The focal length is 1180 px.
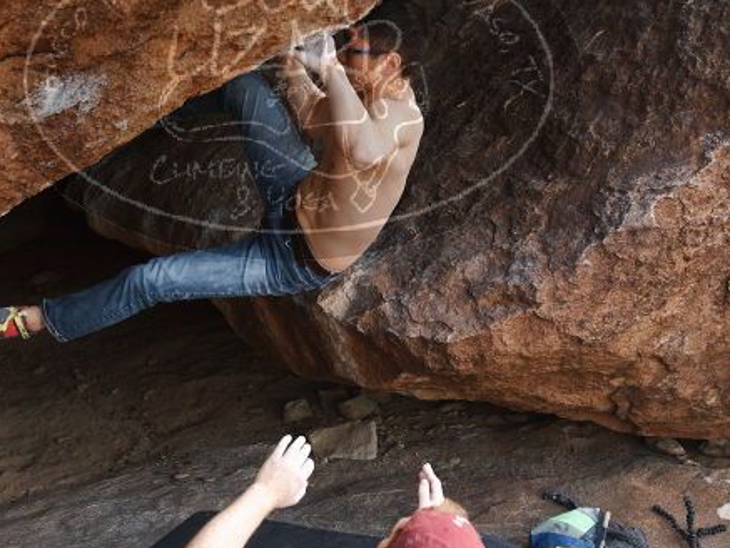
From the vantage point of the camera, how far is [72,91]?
2.96 m

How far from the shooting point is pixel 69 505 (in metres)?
4.13

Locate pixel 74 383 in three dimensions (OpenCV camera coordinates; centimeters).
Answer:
(-129, 48, 514)

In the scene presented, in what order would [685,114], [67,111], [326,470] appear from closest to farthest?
[67,111]
[685,114]
[326,470]

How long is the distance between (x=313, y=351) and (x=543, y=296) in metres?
0.90

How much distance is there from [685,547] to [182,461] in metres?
1.85

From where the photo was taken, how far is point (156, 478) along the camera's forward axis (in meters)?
4.36

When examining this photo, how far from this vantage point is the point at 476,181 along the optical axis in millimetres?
3958

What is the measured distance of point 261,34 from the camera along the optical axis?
3.08 metres

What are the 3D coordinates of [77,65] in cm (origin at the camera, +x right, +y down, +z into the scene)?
(-71, -52, 288)

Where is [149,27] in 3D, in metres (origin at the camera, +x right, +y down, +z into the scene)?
(-0.53, -0.61, 2.88)

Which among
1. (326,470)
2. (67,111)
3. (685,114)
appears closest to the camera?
(67,111)

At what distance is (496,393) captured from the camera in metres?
4.15

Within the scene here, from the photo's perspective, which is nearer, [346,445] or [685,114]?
[685,114]

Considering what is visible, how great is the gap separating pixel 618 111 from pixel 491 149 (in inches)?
17.2

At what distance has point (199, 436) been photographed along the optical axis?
4.75 metres

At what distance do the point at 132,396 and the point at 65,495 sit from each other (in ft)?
2.77

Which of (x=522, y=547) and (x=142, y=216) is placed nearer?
(x=522, y=547)

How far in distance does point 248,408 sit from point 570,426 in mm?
1327

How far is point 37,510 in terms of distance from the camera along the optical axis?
4.13 metres

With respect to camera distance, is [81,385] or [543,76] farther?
[81,385]

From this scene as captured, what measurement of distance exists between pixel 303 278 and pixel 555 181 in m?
0.93

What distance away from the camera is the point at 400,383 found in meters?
4.10
